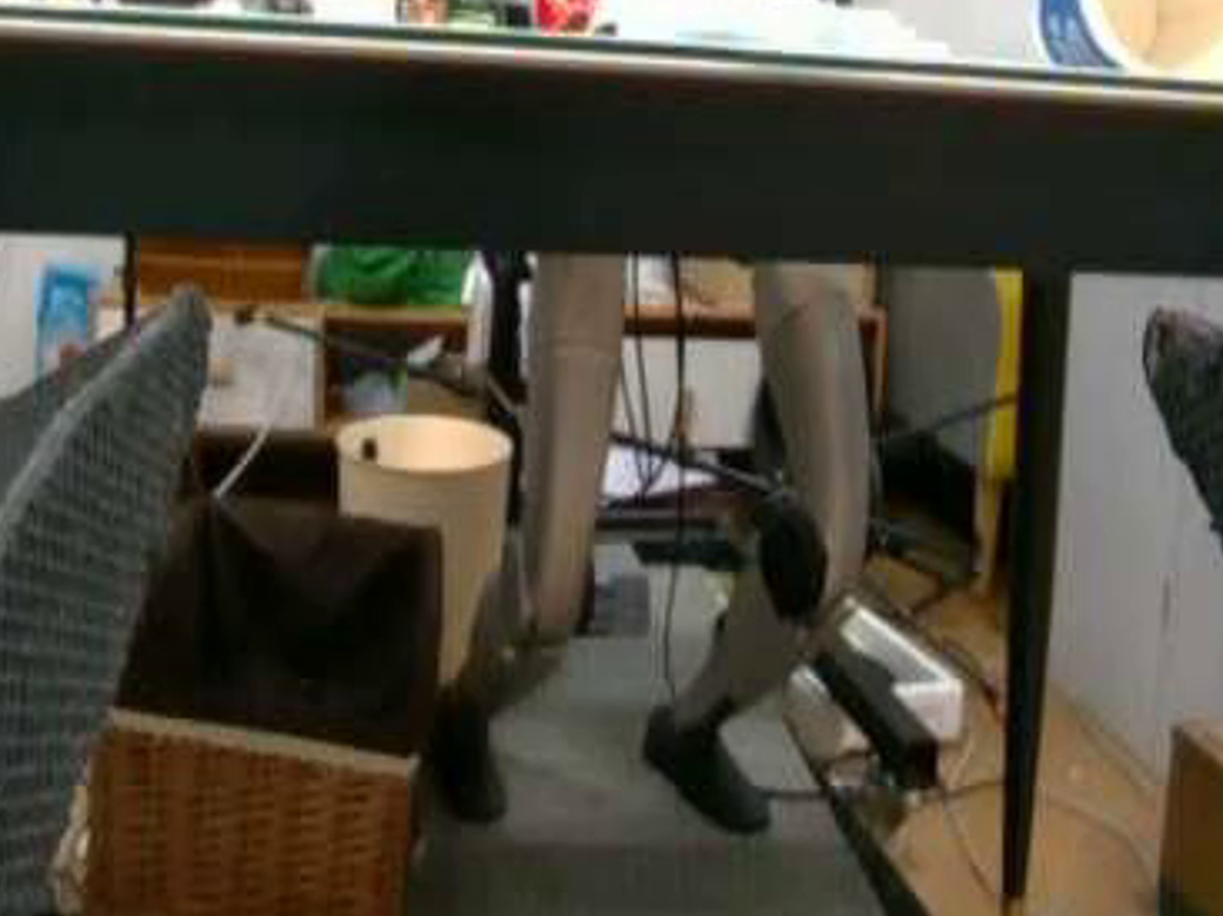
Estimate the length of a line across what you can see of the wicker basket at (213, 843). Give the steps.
Physical size ≈ 29.6 cm
Opposite edges: (91, 824), (404, 875)
Apparent size = √((404 - 91)² + (875 - 824)²) = 317 px
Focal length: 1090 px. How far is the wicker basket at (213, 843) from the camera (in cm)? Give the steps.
Distance = focal length · physical size / apparent size = 1090 · 29.6 / 317 = 101.8 cm
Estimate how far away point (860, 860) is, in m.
1.34
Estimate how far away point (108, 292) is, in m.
2.31
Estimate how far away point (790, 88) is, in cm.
31.0
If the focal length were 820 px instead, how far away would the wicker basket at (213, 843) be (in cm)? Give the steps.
Distance = focal length · physical size / apparent size = 820 · 29.6 / 317 = 76.6 cm
